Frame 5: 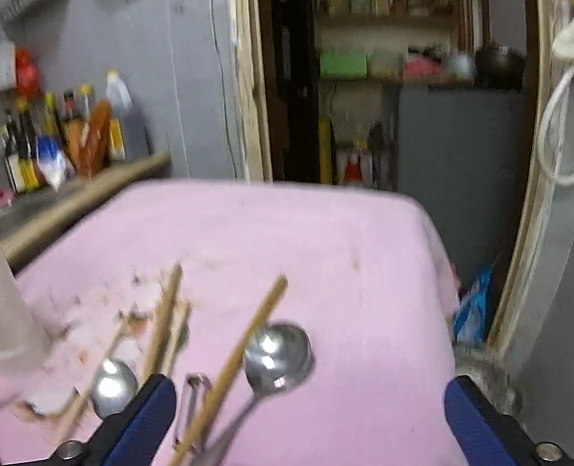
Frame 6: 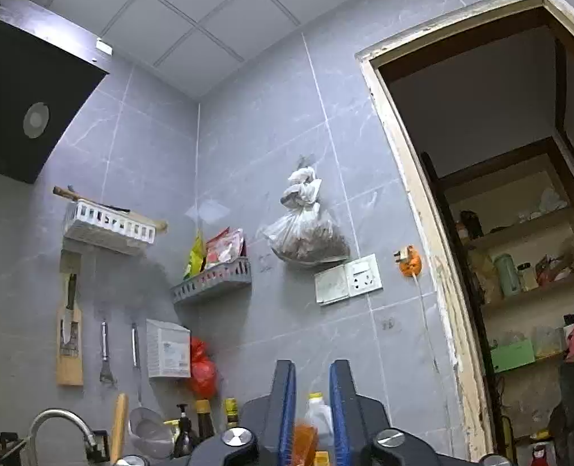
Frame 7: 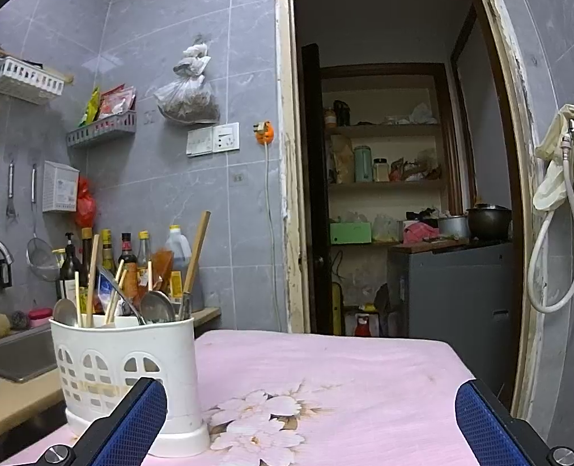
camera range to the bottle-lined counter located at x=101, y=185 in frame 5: 0.684 metres
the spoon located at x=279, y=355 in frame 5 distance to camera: 0.189 metres
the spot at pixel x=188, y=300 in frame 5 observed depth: 0.281 metres
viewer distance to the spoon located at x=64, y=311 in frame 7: 0.339 metres
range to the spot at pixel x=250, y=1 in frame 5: 0.688 metres
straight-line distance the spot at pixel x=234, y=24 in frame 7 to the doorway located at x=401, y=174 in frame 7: 1.493 metres
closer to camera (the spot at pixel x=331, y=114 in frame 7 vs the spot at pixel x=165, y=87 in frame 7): the spot at pixel x=165, y=87 in frame 7
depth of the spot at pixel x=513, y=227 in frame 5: 0.854 metres
